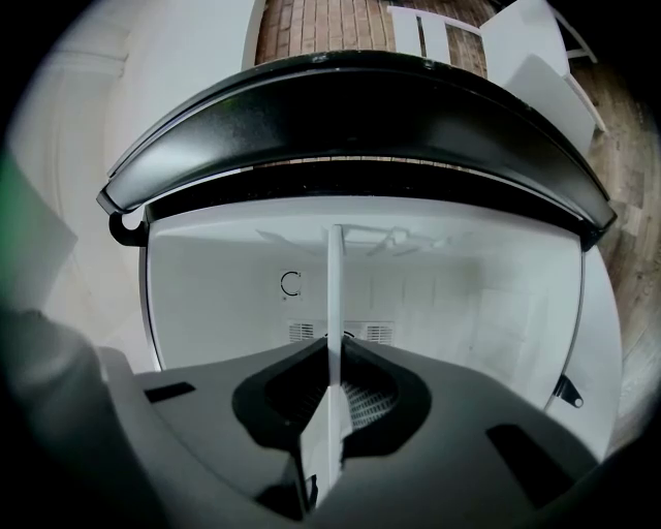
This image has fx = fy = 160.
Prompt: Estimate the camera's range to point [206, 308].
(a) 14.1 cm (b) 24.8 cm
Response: b

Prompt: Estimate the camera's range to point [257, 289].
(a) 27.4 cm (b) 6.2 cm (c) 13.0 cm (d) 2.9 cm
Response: a

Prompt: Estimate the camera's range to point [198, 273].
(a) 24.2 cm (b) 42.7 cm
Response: a

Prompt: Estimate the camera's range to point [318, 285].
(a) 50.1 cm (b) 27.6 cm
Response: b

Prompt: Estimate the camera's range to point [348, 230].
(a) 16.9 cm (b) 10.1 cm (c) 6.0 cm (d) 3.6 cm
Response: b

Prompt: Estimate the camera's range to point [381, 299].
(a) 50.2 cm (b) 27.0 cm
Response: b

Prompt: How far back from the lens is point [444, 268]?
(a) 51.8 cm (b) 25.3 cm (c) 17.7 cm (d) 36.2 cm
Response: b

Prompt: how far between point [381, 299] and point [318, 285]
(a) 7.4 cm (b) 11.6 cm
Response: b

